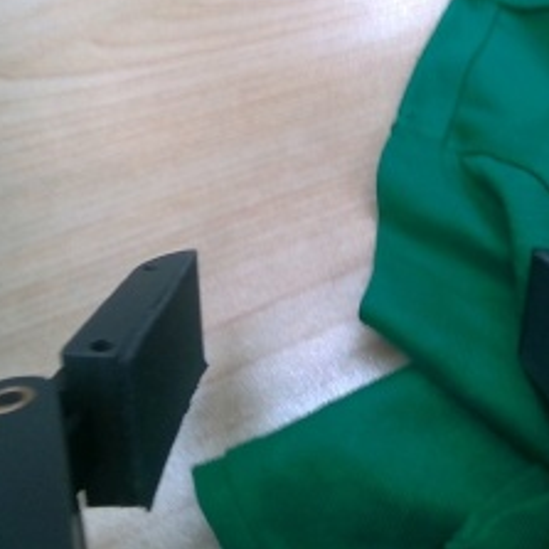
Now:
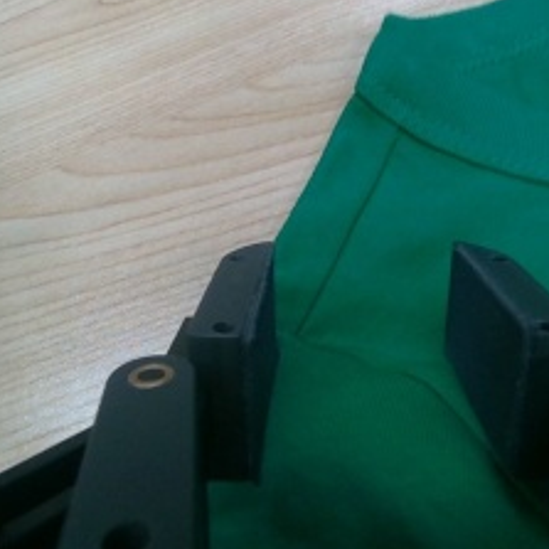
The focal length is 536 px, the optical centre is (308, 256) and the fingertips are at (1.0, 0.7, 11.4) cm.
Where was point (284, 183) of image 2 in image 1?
[283, 50]
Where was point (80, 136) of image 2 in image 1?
[109, 18]
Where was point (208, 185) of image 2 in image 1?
[219, 51]
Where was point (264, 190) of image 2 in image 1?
[266, 55]
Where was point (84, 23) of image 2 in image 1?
out of view
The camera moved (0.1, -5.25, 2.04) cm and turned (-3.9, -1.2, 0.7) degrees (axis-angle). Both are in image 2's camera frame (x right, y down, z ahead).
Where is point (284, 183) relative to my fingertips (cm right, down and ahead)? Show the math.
Same point in image 1: (283, 50)
Lens distortion: small
Without the rotation = (283, 50) rotated by (3.9, 1.2, -0.7) degrees = (291, 7)
Parallax in y = 7 - 183 = -176 px
Pixels from centre = 7 - 256 = -249 px
Depth = (focal length * move down - pixels from centre * move ahead) / parallax = (536 * (-5.25) - (-249) * 2.04) / (-176) = (-2814 - (-507.96)) / (-176) = -2306.04 / (-176) = 13.1 cm
Right of the camera = (x - centre x) * depth / focal length = (284 - 308) * 13.1 / 536 = -0.6 cm
Down from the camera = (y - centre y) * depth / focal length = (183 - 256) * 13.1 / 536 = -1.8 cm
From the fingertips = (right, down, depth) - fingertips = (-0.6, -1.8, 13.1) - (1.0, 0.7, 11.4) = (-1.6, -2.5, 1.7) cm
Would the fingertips close on that exact spot? no
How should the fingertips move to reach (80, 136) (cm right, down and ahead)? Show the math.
Same point in image 1: (109, 18)
Lens distortion: small
Without the rotation = (109, 18) rotated by (3.9, 1.2, -0.7) degrees = (112, -23)
Parallax in y = -23 - 136 = -159 px
Pixels from centre = -23 - 256 = -279 px
Depth = (focal length * move down - pixels from centre * move ahead) / parallax = (536 * (-5.25) - (-279) * 2.04) / (-159) = (-2814 - (-569.16)) / (-159) = -2244.84 / (-159) = 14.1 cm
Right of the camera = (x - centre x) * depth / focal length = (80 - 308) * 14.1 / 536 = -6.0 cm
Down from the camera = (y - centre y) * depth / focal length = (136 - 256) * 14.1 / 536 = -3.2 cm
From the fingertips = (right, down, depth) - fingertips = (-6.0, -3.2, 14.1) - (1.0, 0.7, 11.4) = (-7.0, -3.9, 2.7) cm
Would the fingertips close on that exact spot? no
